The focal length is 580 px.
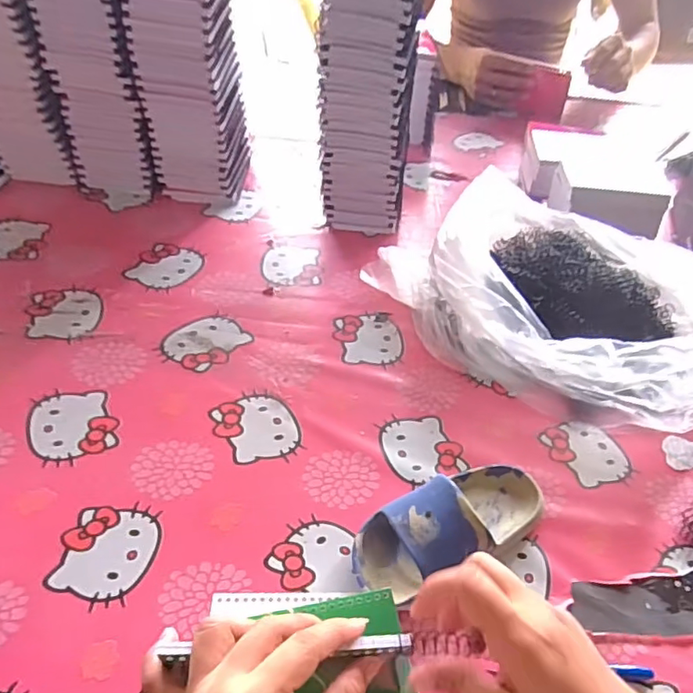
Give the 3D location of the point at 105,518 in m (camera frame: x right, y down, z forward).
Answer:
(-0.195, 0.146, 0.477)

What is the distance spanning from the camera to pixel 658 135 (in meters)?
1.082

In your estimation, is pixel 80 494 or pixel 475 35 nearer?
pixel 80 494

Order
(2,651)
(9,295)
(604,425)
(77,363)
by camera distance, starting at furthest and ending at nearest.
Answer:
(9,295) → (77,363) → (604,425) → (2,651)

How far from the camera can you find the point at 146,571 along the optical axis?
0.444 m

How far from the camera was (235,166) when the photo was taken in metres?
0.840

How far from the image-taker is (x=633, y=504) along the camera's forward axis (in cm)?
49.3

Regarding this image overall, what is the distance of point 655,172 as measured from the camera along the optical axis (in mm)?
971

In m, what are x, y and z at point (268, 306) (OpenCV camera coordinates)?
(-0.083, -0.035, 0.685)

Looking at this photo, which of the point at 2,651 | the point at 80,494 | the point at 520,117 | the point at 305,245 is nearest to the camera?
the point at 2,651

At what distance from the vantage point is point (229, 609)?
41.9 cm

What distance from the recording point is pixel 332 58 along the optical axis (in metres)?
0.692

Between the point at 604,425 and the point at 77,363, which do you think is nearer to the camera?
the point at 604,425

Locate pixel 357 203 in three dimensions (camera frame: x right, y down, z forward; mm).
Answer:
(20, -167, 784)

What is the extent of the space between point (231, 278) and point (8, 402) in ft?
0.872

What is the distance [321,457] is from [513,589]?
279 mm

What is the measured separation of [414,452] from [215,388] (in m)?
0.208

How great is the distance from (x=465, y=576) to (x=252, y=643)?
0.363 ft

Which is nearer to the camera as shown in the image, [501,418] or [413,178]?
[501,418]

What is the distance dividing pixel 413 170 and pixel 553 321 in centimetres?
41.4

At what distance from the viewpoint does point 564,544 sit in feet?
1.508

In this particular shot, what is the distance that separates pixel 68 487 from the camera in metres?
0.502

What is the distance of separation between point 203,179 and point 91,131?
5.28 inches
